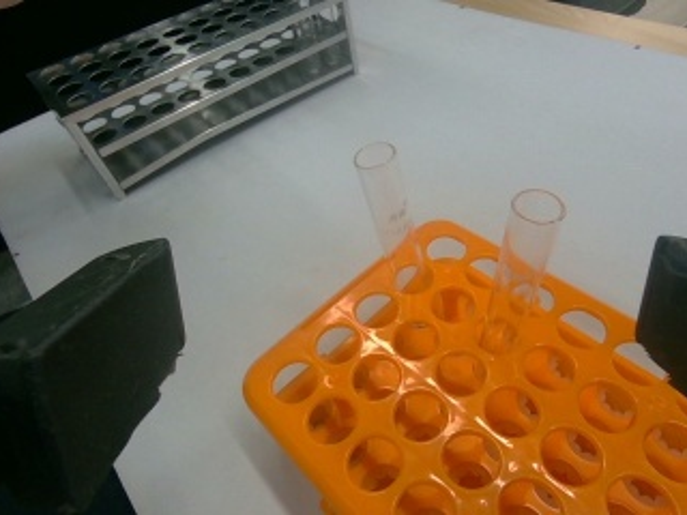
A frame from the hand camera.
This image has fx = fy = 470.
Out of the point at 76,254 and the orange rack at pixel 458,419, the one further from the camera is the point at 76,254.
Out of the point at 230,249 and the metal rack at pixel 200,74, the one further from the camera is the metal rack at pixel 200,74.
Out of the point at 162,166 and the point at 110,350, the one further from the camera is the point at 162,166.
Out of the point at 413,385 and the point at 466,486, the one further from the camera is the point at 413,385.
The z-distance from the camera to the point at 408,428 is 6.5 inches.
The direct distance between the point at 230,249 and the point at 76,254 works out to 4.6 inches.
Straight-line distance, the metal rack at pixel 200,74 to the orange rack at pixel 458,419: 13.5 inches.
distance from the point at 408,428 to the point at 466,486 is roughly 1.1 inches
